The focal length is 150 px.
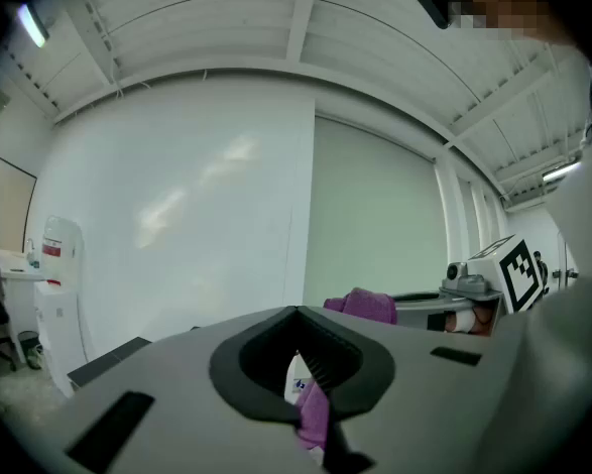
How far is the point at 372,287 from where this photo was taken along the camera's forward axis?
100.2cm

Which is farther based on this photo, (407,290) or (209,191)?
(407,290)

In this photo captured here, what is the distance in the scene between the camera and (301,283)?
75.7 centimetres

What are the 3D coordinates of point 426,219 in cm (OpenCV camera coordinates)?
(126.8, -16.7, 121.8)

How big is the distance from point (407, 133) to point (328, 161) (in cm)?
102.6

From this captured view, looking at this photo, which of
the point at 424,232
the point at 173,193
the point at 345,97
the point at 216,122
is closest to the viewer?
the point at 173,193

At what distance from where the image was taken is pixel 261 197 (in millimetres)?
779

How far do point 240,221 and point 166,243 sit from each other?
0.417 meters

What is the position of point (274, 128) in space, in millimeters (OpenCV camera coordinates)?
(-137, -706, 858)

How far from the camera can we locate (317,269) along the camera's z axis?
93.3 cm

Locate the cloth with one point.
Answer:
(313, 420)

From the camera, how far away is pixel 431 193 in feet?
4.255

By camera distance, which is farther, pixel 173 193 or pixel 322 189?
pixel 322 189

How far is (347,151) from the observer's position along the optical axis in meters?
1.119

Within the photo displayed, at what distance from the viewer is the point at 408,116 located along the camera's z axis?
1.069 m

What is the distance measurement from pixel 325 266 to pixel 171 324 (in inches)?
36.88

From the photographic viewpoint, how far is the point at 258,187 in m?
0.783

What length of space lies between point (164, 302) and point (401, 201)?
182.7cm
